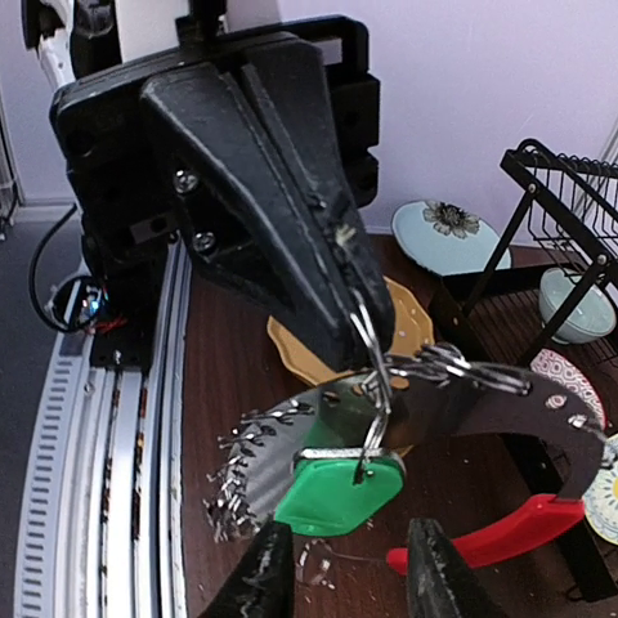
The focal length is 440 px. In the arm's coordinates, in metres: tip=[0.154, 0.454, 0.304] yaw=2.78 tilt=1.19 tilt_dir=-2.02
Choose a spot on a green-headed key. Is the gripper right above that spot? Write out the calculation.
Green-headed key: pixel (337, 489)
Spot straight below the gripper: (348, 542)
Gap right in the picture: about -0.005 m
Gap up in the picture: about 0.010 m
Picture right, in the arm's axes = (cos(yaw), sin(yaw)) = (cos(2.78), sin(2.78)) = (-0.935, 0.354)
Picture up, in the arm's axes = (-sin(yaw), cos(yaw)) = (-0.354, -0.935)
Move = gap right * picture right + gap up * picture up = -0.005 * (-0.935, 0.354) + 0.010 * (-0.354, -0.935) = (0.001, -0.011) m
Goal = tip + move = (0.154, 0.454) + (0.001, -0.011) = (0.155, 0.443) m
Distance to move = sqrt(0.001^2 + (-0.011)^2) = 0.011 m
Lined up (within 0.02 m)? 0.011 < 0.02, so yes
